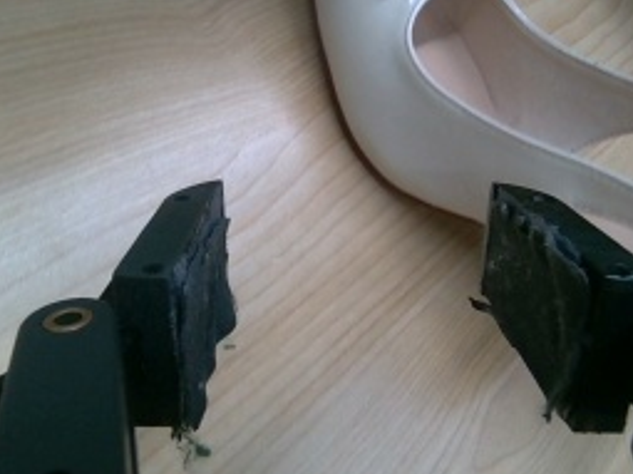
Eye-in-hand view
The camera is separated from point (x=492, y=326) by 20.4 centimetres.
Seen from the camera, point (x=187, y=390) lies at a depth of 7.8 centimetres.
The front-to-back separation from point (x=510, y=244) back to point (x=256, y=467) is 5.0 centimetres.
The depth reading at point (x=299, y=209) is 17.7 centimetres.
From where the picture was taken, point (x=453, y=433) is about 18.2 centimetres away.
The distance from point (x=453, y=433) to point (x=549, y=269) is 11.5 centimetres.
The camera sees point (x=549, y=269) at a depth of 8.4 centimetres.
